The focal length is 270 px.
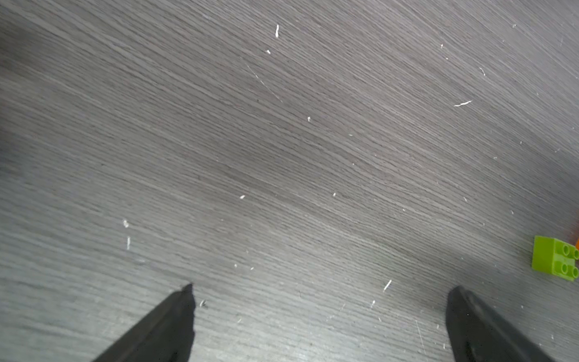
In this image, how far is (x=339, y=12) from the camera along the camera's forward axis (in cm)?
22.1

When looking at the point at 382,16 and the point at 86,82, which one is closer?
the point at 86,82

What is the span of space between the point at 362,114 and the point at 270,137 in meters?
0.08

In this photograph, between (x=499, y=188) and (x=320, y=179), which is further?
(x=499, y=188)

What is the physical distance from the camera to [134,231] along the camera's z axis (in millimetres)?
180

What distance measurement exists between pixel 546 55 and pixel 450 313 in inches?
14.39

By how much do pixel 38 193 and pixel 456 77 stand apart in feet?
1.09

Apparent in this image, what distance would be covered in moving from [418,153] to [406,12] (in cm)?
12.8

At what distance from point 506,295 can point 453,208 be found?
0.10m

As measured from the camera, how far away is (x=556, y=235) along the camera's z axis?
0.889ft

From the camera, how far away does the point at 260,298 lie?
197mm

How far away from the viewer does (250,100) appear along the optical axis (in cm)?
20.0

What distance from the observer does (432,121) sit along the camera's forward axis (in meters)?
0.24

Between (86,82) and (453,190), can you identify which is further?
(453,190)

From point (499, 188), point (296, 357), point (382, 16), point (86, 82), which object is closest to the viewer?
point (86, 82)

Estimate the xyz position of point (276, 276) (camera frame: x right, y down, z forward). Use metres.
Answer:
(-0.008, 0.061, 0.200)

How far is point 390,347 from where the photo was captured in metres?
0.22

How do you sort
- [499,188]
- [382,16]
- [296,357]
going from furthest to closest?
[499,188]
[382,16]
[296,357]

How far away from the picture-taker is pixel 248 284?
0.639 ft

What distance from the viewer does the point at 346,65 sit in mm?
220

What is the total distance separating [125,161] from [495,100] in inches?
13.11

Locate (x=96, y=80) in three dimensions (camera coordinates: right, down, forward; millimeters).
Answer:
(-120, -60, 177)

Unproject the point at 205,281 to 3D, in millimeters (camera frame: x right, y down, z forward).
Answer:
(-52, 59, 189)
